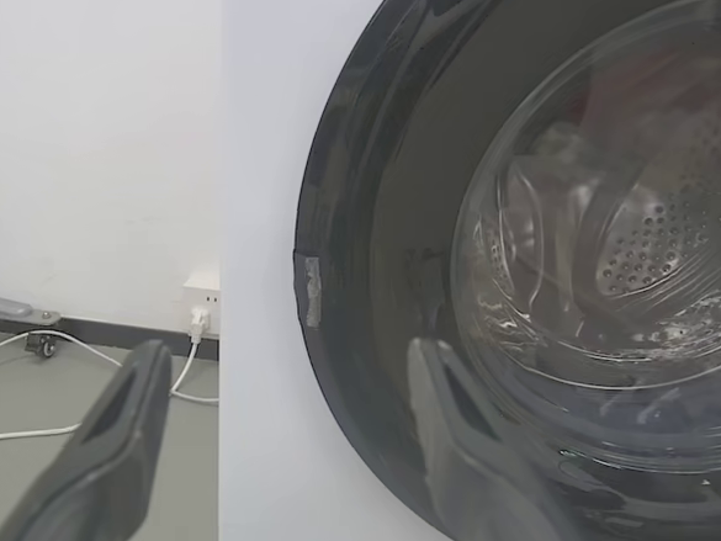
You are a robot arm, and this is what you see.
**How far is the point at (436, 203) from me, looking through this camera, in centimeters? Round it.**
The depth is 38 cm.

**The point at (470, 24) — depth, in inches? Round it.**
Looks like 13 in.

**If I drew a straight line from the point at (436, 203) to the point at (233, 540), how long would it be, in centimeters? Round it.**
About 35 cm.

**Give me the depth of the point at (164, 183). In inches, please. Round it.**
That's 40 in.

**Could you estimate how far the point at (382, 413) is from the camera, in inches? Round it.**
Maybe 16 in.

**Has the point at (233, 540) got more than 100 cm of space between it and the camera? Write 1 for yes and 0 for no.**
0

